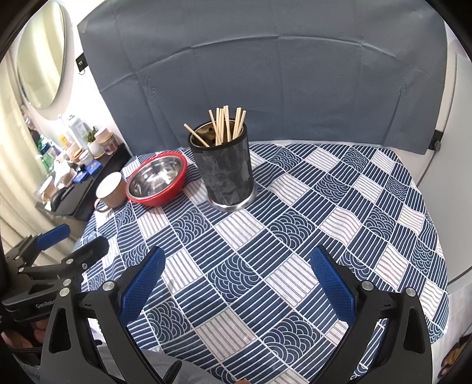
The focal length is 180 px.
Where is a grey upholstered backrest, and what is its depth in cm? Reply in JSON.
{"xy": [357, 71], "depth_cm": 29.4}
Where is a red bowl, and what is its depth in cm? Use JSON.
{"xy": [173, 190], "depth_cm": 39.7}
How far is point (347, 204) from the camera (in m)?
0.345
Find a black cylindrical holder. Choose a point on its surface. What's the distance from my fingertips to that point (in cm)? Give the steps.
Where the fingertips would meet: pixel (236, 246), depth ≈ 12.9 cm
Black cylindrical holder: pixel (223, 165), depth ≈ 30.4 cm
Forward = object depth - fingertip depth = 30.4 - 12.9 = 17.5 cm
Right of the fingertips ≈ -2.0 cm
Down from the fingertips ≈ -8.8 cm
Distance = √(forward² + right² + down²) = √(17.5² + (-2.0)² + (-8.8)²) = 19.7 cm
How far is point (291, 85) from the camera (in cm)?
38.0
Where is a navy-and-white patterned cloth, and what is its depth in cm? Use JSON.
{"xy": [238, 304], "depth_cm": 26.3}
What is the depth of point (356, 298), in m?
0.058
